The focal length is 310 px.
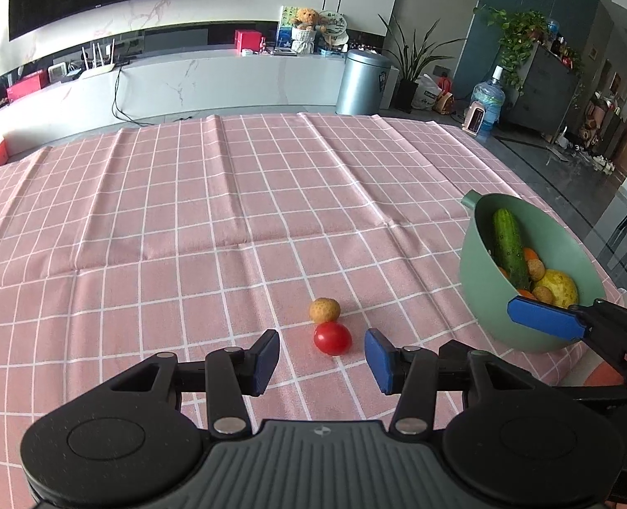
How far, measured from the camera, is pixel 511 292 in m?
0.209

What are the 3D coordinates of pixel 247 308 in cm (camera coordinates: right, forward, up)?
(-5.6, 25.6, -4.6)

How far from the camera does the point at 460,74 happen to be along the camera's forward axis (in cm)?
208.5

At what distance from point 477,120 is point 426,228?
2.072 meters

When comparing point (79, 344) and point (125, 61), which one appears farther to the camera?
point (125, 61)

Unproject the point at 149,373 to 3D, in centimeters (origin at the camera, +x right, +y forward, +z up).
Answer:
(-5.1, 8.1, -3.7)

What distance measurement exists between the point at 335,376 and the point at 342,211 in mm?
203

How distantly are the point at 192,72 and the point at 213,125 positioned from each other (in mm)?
1192

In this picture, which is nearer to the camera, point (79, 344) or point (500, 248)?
point (79, 344)

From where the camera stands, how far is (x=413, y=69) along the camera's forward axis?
5.789ft

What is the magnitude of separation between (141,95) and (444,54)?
2.165m

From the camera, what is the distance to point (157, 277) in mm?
260

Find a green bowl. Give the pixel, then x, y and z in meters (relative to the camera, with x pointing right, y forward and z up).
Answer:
(486, 301), at (0.155, 0.245, -0.041)

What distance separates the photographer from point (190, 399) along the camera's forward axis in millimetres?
193

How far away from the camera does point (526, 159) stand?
6.325ft

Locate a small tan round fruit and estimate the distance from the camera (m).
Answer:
[324,309], 0.242 m

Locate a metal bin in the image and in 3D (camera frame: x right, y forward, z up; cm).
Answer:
[361,84], at (25.3, 146.0, 91.4)

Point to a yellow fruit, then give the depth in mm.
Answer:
[557, 287], 256 mm

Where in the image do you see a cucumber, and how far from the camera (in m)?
(507, 247), 0.283 m

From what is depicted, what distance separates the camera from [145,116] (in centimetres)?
136.1

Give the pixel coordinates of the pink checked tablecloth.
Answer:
(237, 218)

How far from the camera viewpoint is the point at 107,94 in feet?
3.833

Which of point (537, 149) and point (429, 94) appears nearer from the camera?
point (429, 94)
